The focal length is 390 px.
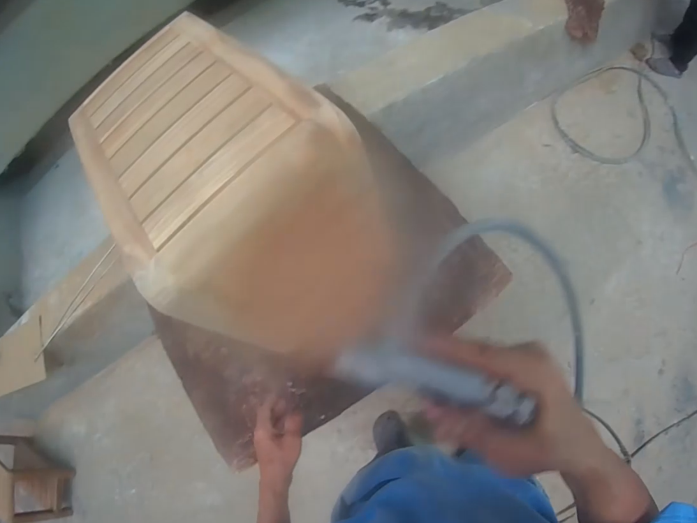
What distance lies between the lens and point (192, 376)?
82.7 centimetres

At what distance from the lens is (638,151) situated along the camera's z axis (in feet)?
4.63

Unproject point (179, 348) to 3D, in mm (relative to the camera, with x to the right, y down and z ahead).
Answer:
(-398, 207, 852)

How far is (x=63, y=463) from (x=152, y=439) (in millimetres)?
814

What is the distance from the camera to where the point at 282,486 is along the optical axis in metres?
0.45

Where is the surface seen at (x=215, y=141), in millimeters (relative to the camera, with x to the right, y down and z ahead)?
(-158, -145, 436)

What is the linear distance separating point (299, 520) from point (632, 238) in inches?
71.38

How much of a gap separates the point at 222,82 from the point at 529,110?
158.5 centimetres

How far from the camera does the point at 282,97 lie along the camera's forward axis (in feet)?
1.41

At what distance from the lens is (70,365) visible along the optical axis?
146.7 centimetres

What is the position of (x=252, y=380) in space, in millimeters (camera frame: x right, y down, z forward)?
(-206, 259, 806)

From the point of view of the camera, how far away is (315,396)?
2.389 ft

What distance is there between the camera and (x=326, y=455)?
1357 millimetres

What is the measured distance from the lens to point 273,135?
415 millimetres

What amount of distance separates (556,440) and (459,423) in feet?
0.22

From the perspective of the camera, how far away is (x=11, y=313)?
5.688ft
